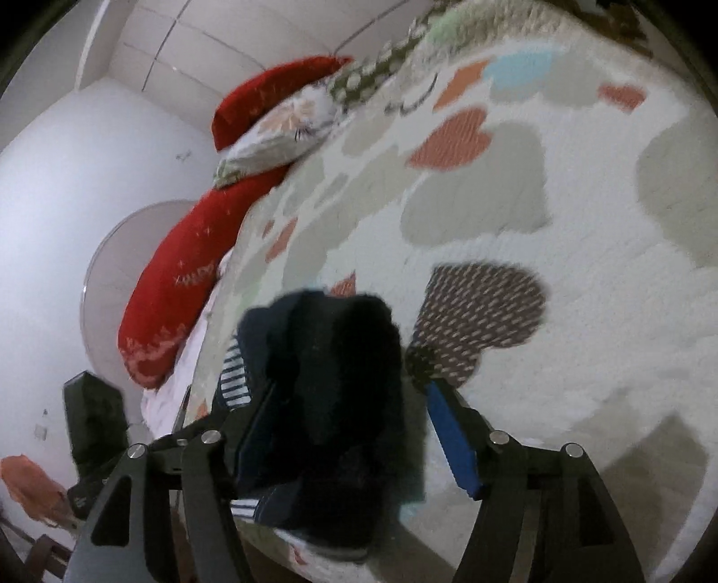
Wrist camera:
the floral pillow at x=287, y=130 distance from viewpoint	60 cm
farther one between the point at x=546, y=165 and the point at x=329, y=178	the point at x=329, y=178
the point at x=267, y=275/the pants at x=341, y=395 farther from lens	the point at x=267, y=275
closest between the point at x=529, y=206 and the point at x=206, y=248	the point at x=529, y=206
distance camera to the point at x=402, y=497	11 cm
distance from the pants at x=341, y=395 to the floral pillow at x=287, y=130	72 cm
